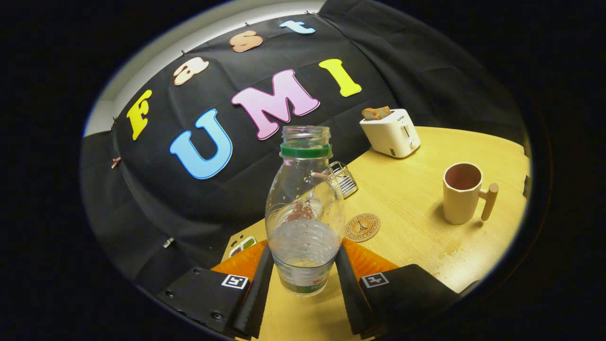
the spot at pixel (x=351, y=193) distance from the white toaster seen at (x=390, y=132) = 28.4 cm
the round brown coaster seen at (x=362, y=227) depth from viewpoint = 35.3 cm
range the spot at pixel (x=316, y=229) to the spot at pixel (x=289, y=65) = 90.0 cm
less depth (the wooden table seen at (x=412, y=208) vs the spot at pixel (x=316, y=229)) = the spot at pixel (x=316, y=229)
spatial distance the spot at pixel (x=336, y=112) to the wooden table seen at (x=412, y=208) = 64.6 cm
